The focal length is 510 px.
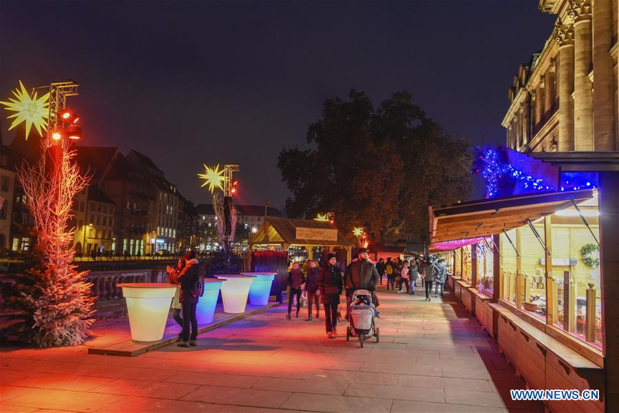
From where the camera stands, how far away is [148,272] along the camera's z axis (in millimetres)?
17281

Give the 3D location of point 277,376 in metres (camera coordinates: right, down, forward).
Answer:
(-0.49, 2.64, 7.92)

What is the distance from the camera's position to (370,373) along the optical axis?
8227mm

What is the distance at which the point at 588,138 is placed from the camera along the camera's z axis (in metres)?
26.6

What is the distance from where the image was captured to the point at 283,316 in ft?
53.8

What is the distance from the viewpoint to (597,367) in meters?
4.83

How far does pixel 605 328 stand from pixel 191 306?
7688 millimetres

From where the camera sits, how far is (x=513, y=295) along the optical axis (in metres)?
11.1

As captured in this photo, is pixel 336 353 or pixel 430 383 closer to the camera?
pixel 430 383

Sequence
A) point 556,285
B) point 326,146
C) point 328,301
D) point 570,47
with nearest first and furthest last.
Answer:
point 556,285
point 328,301
point 570,47
point 326,146

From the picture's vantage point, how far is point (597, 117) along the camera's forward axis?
23891mm

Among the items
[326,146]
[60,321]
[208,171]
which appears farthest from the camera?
[326,146]

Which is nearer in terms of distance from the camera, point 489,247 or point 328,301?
point 328,301

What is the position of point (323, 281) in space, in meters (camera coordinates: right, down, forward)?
(0.36, 1.85, 12.59)

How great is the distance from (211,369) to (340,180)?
38.7m

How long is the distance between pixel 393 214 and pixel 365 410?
129 ft

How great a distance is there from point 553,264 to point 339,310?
837cm

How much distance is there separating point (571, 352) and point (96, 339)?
8.98 m

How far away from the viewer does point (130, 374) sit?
7848 millimetres

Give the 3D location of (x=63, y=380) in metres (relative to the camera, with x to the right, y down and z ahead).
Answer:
(-3.56, 2.53, 7.38)

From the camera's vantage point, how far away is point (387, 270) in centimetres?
3294

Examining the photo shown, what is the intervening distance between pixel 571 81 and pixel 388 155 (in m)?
16.5
